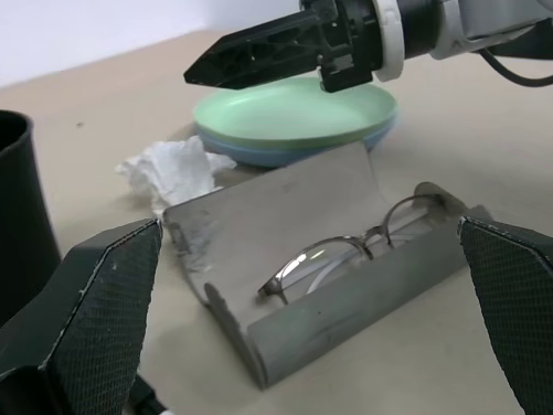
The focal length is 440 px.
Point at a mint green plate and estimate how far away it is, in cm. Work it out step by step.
Location: (359, 108)
Edges: (196, 120), (396, 106)
Apparent size = sqrt((396 - 196)**2 + (120 - 106)**2) = 200 px
Actual size ~ 18.1 cm
Depth = focal length * actual size / apparent size = 440 * 18.1 / 200 = 39.8 cm
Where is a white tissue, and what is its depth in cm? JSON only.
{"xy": [173, 172], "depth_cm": 27.7}
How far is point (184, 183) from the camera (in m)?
0.28
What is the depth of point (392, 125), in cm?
38.0
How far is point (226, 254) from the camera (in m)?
0.25
